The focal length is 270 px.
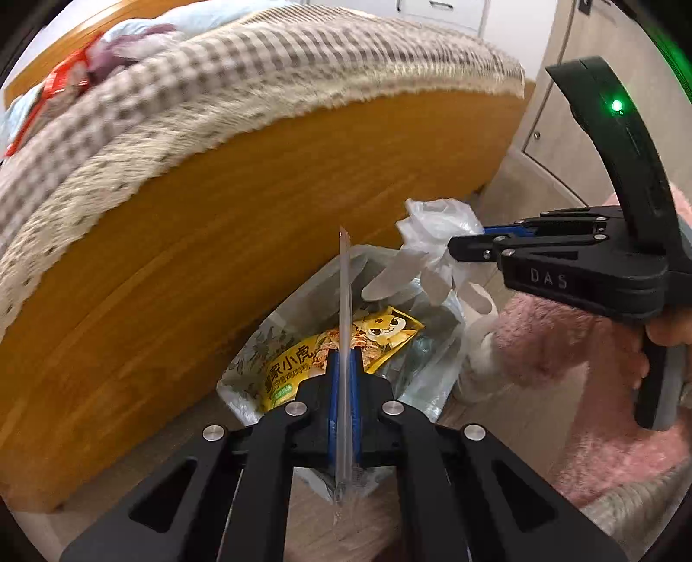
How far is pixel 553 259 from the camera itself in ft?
0.299

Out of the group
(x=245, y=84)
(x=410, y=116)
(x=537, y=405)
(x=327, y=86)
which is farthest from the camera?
(x=537, y=405)

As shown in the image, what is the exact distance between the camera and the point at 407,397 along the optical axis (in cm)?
31.9

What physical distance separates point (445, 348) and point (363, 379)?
0.861 feet

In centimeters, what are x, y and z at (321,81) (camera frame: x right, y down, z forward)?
(-1.5, -14.9, 14.7)

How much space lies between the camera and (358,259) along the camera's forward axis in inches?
13.55

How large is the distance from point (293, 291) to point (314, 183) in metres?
0.158

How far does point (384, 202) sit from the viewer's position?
34.1 centimetres

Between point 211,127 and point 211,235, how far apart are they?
85 mm

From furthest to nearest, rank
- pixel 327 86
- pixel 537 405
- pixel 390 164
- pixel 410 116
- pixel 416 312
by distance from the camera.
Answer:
pixel 537 405 → pixel 416 312 → pixel 390 164 → pixel 410 116 → pixel 327 86

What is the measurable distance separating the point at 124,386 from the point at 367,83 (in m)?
0.379

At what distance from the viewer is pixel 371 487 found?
0.705ft

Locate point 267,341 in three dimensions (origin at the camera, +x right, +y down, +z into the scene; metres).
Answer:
(-0.087, 0.060, 0.300)

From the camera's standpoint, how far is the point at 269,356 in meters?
0.317

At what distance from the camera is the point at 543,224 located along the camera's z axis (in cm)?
13.7

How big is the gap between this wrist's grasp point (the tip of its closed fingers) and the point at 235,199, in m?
0.135

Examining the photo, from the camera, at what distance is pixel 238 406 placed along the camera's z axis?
256 mm

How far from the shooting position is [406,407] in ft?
0.251

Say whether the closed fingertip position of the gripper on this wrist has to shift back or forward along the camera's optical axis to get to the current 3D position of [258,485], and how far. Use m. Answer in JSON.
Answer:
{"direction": "back", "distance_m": 0.085}

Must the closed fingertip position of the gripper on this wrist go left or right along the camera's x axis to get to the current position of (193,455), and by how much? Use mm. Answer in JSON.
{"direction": "left", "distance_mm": 38}

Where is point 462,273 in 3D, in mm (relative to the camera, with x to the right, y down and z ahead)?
(80, -12, 164)

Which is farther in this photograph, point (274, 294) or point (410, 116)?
point (274, 294)

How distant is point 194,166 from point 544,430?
727 mm

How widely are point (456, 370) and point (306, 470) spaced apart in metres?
0.203

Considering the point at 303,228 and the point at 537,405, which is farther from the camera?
the point at 537,405

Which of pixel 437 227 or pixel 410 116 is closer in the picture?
pixel 437 227

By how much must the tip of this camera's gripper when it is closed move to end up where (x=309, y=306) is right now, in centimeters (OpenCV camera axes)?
(-4.1, -1.4, 19.9)
